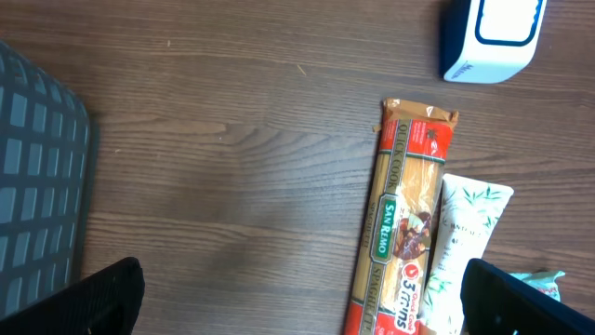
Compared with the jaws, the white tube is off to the right.
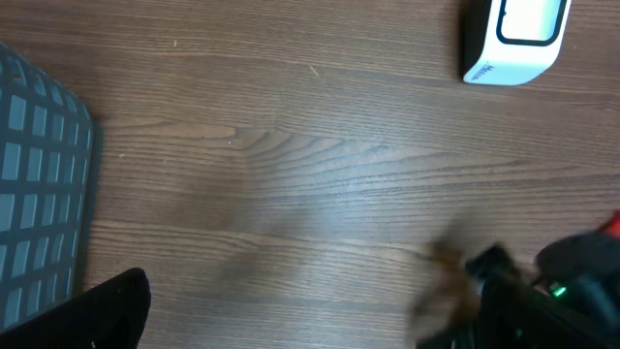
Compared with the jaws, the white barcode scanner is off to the right.
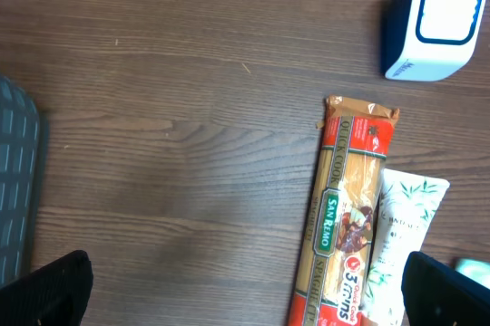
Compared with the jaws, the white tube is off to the right.
